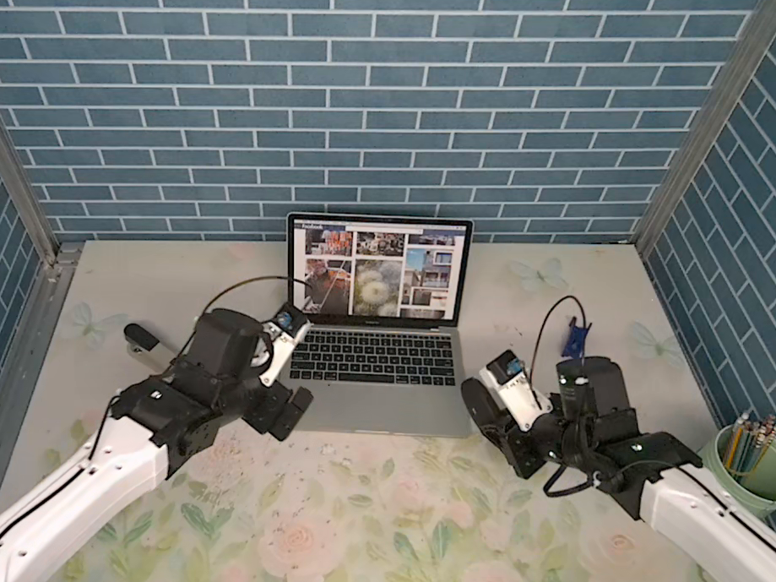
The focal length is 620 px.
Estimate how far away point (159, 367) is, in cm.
102.3
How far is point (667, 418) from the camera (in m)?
1.012
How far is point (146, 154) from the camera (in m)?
1.109
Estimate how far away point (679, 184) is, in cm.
114.1
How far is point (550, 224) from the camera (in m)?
1.235
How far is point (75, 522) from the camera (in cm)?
47.2
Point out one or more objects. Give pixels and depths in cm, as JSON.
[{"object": "coloured pencils bundle", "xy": [751, 437], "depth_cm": 78.1}]
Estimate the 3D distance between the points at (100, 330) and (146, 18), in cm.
51.9
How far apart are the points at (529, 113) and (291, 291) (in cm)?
49.8
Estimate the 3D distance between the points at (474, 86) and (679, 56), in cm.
31.4
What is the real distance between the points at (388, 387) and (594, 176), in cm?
55.1
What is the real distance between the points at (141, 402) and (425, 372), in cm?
58.1
